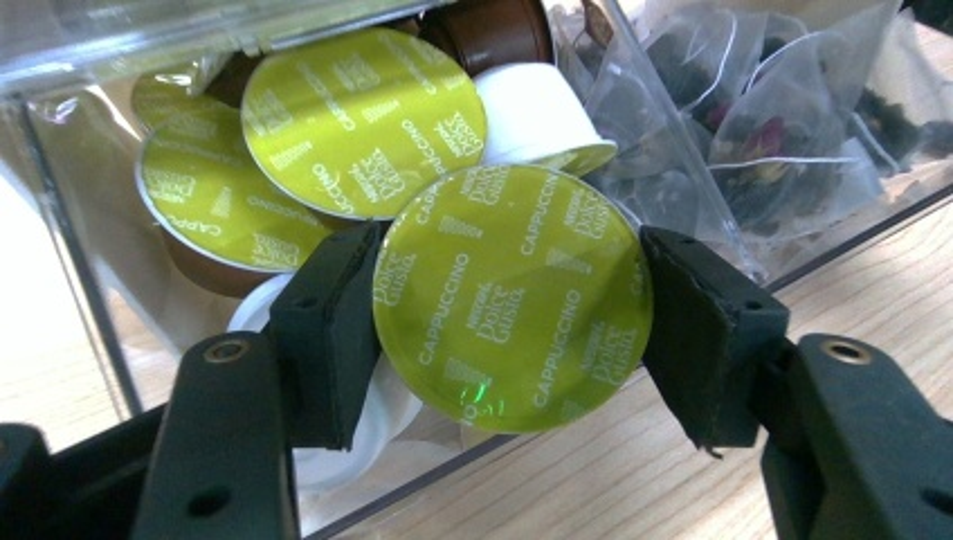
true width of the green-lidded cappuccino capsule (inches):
1.9
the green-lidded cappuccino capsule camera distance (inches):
3.3
